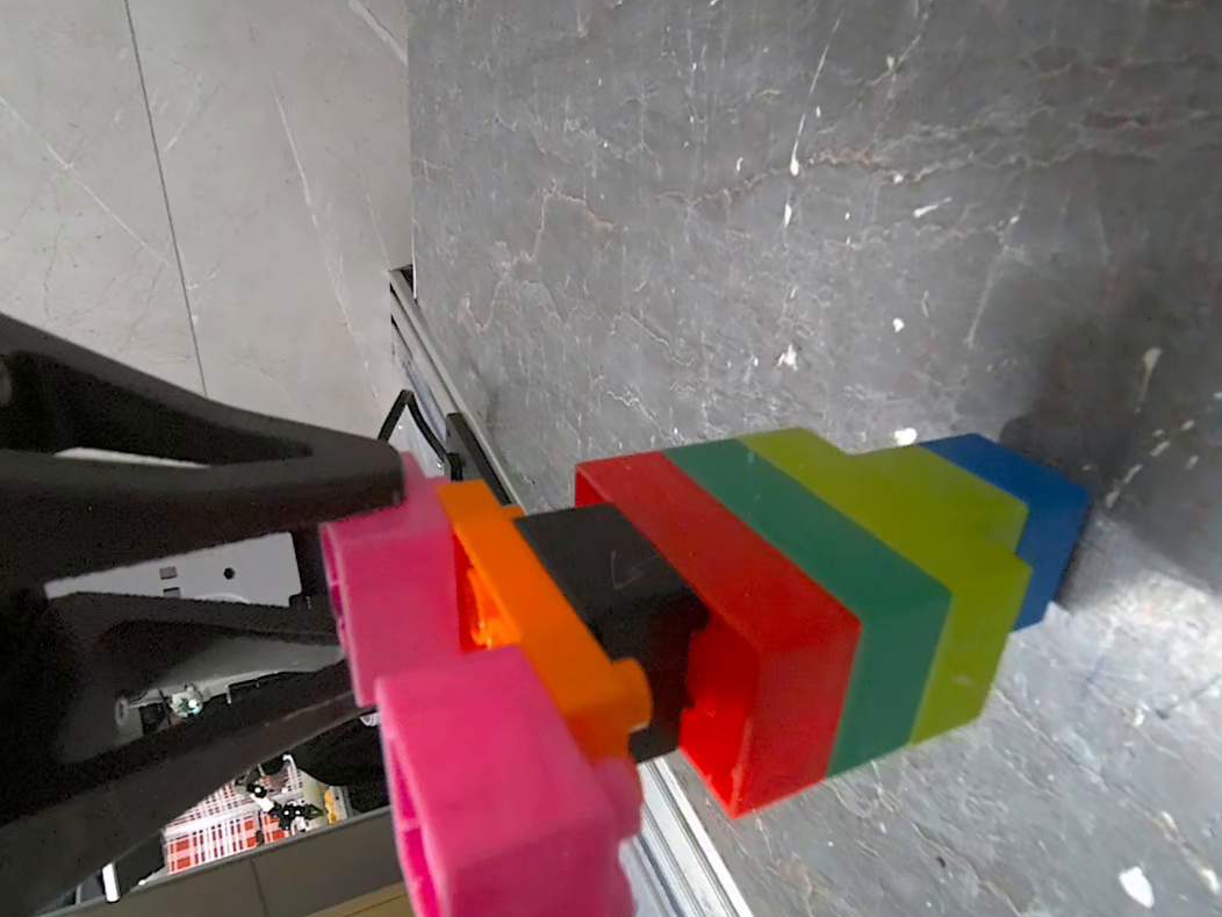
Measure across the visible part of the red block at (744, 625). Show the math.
Actual size ≈ 6.5 cm
Edge pixels: (679, 469), (811, 785)
Apparent size = √((811 − 679)² + (785 − 469)²) = 342 px
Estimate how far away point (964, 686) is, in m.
0.156
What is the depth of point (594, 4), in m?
0.322
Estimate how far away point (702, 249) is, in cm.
28.4
